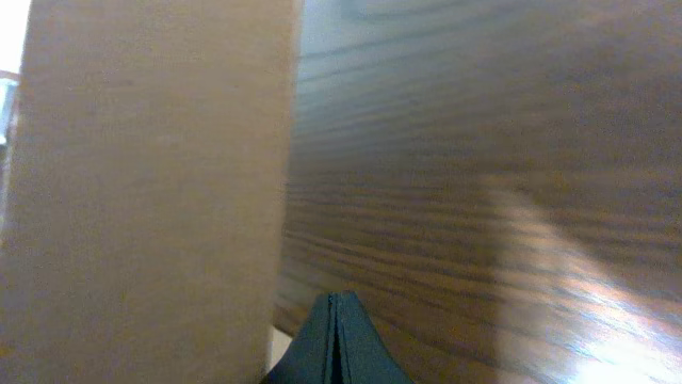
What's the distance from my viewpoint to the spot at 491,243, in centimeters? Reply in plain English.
The estimated depth of the spot at 491,243 from the camera is 14.2 cm.
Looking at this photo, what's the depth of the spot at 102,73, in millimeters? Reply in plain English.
The spot at 102,73 lies at roughly 61 mm from the camera.
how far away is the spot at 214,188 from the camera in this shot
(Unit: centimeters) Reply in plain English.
The estimated depth of the spot at 214,188 from the camera is 7.0 cm.
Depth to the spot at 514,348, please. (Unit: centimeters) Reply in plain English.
The distance between the lens and the spot at 514,348 is 13.1 cm.
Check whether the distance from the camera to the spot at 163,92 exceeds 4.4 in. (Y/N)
N.
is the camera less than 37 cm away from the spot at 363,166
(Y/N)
Y.
